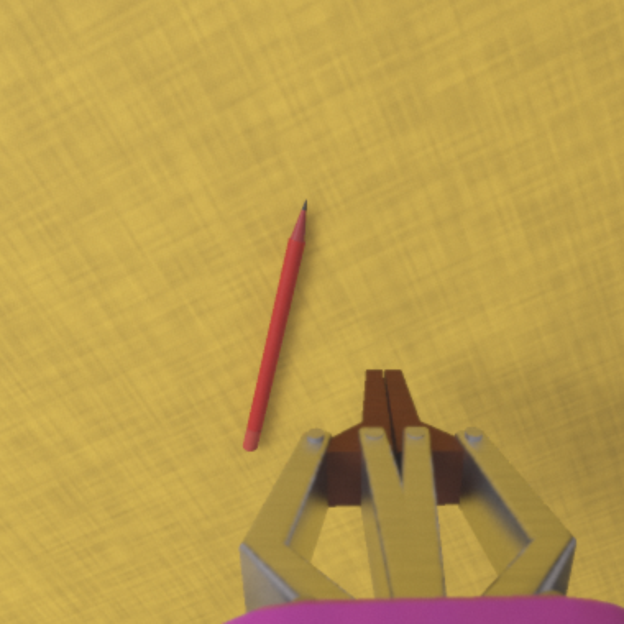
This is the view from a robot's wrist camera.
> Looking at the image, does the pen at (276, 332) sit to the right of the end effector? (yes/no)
no
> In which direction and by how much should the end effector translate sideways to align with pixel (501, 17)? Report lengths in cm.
4.9 right
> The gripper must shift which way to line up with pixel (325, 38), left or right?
left
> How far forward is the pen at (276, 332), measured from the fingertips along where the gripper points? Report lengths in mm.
47
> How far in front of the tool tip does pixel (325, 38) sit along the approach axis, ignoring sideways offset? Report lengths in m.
0.057
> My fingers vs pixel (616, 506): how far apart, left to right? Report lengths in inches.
5.3 right
